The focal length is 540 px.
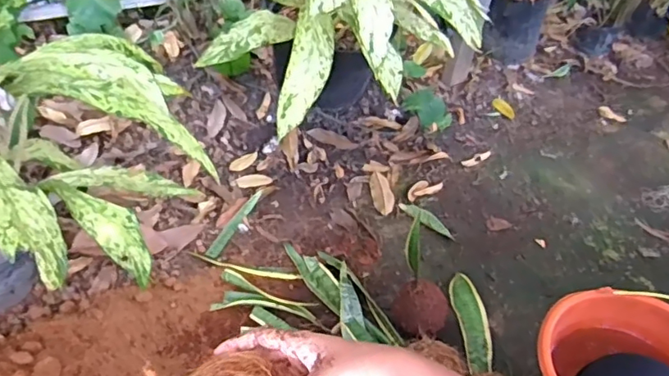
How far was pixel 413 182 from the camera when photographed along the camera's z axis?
1.237m

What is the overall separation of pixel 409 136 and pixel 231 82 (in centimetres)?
45.5

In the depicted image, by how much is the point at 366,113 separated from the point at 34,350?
87.0 cm

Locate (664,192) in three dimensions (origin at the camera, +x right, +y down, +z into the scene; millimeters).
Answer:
(768, 9, 1220)

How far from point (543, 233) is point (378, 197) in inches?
14.54

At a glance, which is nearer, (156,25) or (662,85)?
(156,25)

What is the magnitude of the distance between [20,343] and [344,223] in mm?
617

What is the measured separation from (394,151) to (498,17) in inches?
19.29

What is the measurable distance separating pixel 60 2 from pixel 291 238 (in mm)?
815

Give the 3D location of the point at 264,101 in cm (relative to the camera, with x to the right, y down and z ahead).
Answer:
(-16.8, -21.0, 135.8)

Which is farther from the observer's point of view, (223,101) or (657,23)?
(657,23)

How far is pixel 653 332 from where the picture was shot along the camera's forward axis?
79.8 cm

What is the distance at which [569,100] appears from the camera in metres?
1.485

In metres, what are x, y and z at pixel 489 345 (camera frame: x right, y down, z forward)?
(0.270, 0.275, 0.918)

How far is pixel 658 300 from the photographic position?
31.19 inches

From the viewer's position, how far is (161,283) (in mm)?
1044

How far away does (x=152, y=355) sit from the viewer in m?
0.900

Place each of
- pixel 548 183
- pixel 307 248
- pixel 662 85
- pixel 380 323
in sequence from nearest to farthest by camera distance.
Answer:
1. pixel 380 323
2. pixel 307 248
3. pixel 548 183
4. pixel 662 85

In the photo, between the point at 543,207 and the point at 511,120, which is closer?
the point at 543,207

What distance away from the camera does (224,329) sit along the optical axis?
97.6 cm

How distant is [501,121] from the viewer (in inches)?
56.38

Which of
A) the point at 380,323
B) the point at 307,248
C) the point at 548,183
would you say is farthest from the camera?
the point at 548,183

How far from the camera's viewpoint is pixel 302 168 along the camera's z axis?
4.163ft
